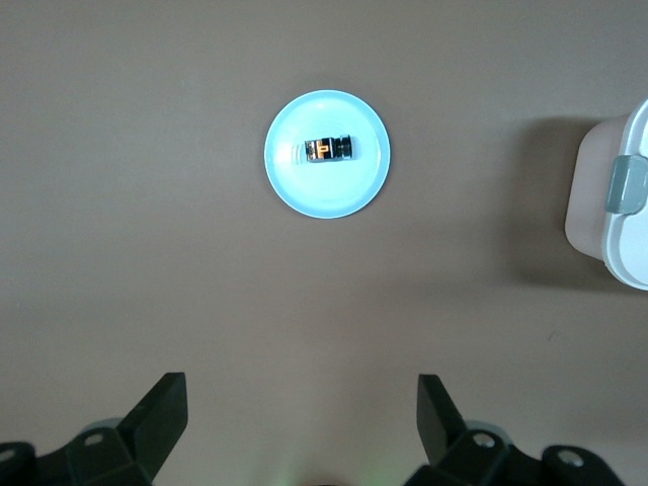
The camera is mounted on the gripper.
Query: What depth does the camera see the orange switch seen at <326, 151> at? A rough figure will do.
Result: about 22in
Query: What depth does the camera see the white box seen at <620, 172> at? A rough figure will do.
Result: about 17in
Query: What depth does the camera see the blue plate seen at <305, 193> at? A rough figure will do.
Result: about 24in
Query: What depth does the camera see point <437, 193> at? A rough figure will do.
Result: about 24in
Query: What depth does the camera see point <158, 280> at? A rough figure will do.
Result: about 25in
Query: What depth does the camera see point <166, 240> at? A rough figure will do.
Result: about 25in
